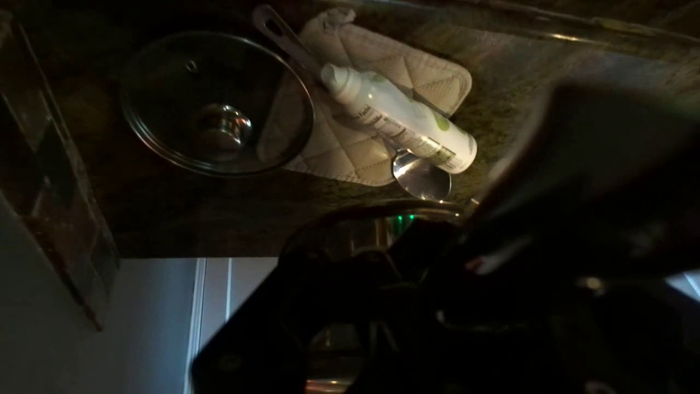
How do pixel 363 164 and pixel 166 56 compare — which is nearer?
pixel 166 56

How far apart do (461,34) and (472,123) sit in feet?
0.42

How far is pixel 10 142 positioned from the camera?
1.085 ft

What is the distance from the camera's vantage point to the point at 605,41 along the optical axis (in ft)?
1.39

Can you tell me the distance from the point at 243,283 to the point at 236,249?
1387mm

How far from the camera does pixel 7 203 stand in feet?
1.10

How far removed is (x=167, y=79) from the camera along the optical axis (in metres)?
0.38

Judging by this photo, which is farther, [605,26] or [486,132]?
[486,132]

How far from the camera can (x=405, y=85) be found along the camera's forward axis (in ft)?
1.36

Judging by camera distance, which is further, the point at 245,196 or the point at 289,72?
the point at 245,196

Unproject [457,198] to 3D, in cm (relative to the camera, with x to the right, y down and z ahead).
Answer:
(16.1, 0.0, 61.6)

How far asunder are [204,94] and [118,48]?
0.08 m

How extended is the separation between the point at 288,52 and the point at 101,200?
13.16 inches

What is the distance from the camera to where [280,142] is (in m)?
0.46

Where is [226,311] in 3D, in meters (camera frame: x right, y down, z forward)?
(-0.580, 0.517, 1.842)

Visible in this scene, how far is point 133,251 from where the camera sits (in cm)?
61.9

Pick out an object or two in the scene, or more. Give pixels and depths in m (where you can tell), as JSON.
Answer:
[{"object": "glass lid", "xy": [216, 104]}, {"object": "white spray can", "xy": [405, 120], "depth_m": 0.422}, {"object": "quilted cloth", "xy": [355, 147], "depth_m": 0.479}]

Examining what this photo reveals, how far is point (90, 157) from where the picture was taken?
18.17 inches
